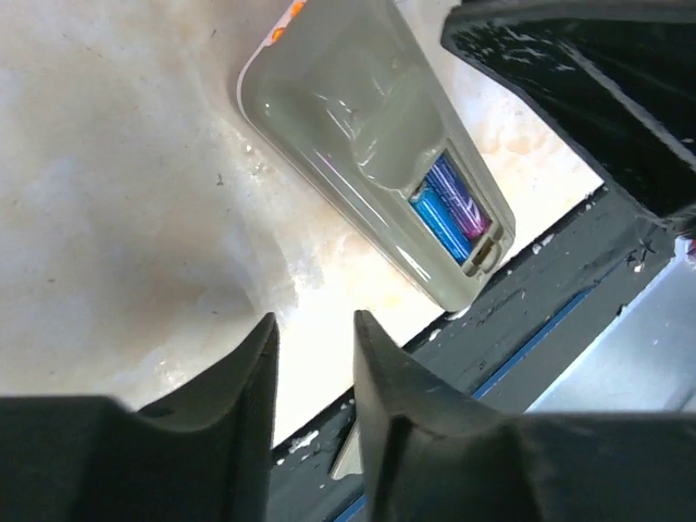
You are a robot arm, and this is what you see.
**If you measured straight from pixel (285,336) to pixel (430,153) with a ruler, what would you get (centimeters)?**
7.8

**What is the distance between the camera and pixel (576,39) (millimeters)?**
107

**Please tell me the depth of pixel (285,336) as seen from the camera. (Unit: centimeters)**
16.4

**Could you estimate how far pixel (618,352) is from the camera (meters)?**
0.377

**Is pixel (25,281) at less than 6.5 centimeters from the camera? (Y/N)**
N

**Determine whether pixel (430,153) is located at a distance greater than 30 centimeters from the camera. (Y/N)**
N

